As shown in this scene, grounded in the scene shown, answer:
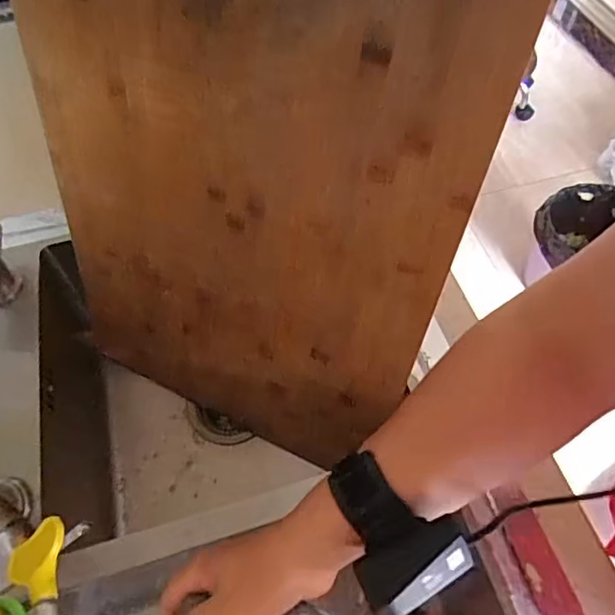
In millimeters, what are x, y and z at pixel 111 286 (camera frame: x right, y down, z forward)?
(-222, -24, 610)

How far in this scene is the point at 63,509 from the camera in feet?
2.022

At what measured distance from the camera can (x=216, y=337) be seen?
1.885 feet

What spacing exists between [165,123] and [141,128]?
30 millimetres

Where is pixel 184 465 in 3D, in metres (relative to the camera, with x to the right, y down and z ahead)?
(-0.147, 0.184, 0.666)

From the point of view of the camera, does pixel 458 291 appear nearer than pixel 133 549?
No

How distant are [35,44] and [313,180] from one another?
0.861ft

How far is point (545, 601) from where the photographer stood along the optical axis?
442mm

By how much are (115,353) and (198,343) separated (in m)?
0.180

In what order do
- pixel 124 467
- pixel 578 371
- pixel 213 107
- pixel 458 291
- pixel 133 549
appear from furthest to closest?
1. pixel 124 467
2. pixel 458 291
3. pixel 133 549
4. pixel 213 107
5. pixel 578 371

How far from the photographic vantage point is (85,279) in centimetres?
62.8

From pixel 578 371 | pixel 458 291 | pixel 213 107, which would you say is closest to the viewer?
pixel 578 371

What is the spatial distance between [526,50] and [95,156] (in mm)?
374

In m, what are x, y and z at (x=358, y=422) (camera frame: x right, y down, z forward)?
(0.051, 0.113, 0.570)

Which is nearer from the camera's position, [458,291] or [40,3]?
[40,3]

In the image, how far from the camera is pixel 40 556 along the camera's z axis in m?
0.194

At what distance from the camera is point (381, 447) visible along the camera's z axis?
376 mm

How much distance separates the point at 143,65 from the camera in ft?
1.259

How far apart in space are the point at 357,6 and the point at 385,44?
27mm

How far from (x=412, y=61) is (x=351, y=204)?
11.4 centimetres

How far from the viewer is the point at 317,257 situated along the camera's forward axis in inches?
17.12

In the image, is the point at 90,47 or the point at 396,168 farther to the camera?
the point at 90,47

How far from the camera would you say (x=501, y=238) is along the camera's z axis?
1574 mm
